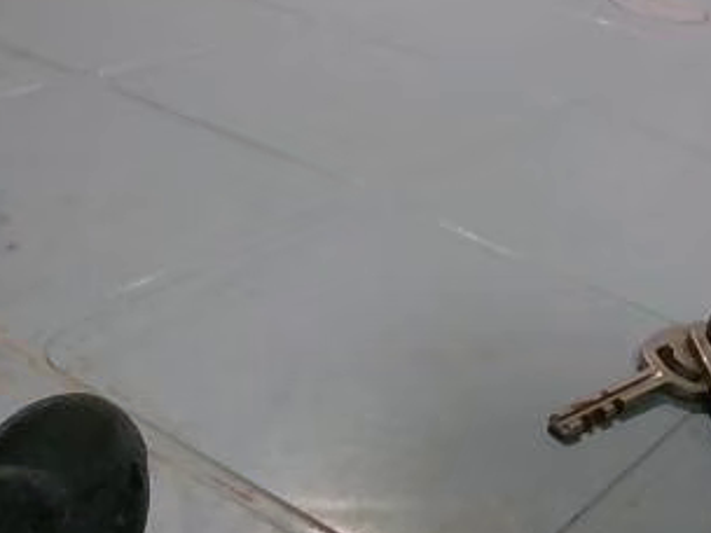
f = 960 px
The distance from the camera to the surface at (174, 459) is 0.181 metres.
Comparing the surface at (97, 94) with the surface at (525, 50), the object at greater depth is the surface at (525, 50).
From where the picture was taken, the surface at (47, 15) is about 0.382 metres away.
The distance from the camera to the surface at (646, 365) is 0.217 metres.
